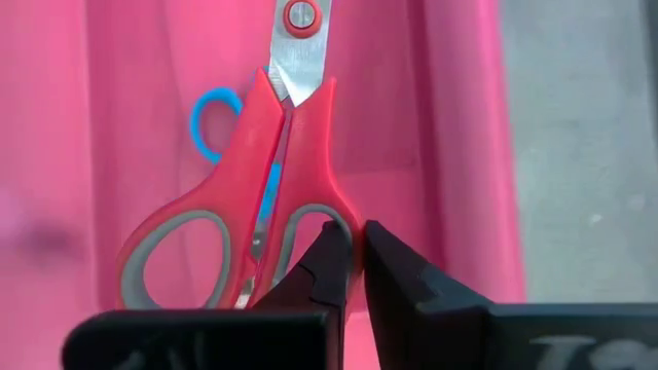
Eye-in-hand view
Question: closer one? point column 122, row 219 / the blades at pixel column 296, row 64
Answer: The blades at pixel column 296, row 64

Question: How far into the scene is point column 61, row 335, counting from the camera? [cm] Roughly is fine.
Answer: 16 cm

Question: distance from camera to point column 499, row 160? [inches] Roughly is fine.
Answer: 5 in

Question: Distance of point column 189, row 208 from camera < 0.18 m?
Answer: Yes

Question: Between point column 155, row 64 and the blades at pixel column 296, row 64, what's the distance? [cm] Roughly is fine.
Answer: 11 cm

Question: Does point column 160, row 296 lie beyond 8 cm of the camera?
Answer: Yes

